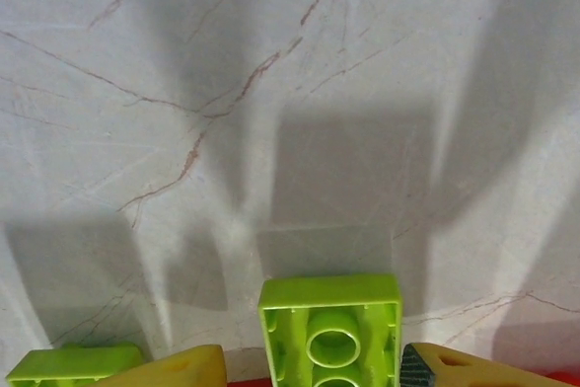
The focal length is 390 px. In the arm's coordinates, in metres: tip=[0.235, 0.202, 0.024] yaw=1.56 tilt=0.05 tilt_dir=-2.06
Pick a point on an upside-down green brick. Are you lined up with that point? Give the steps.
Upside-down green brick: pixel (332, 311)
Going straight down, the gripper lands at: (314, 358)
Error right in the picture ≈ 0.004 m
Error up in the picture ≈ 0.013 m
Picture right, in the arm's axes = (cos(yaw), sin(yaw)) = (cos(1.56), sin(1.56)) = (0.011, 1.000)
Picture up, in the arm's axes = (-sin(yaw), cos(yaw)) = (-1.000, 0.011)
Move = error right · picture right + error up · picture up = 0.004 · (0.011, 1.000) + 0.013 · (-1.000, 0.011) = (-0.013, 0.004) m
Goal = tip + move = (0.235, 0.202) + (-0.013, 0.004) = (0.222, 0.206) m
Length of the move = √((-0.013)² + 0.004²) = 0.014 m
Lined up (within 0.02 m)? 0.014 < 0.02, so yes
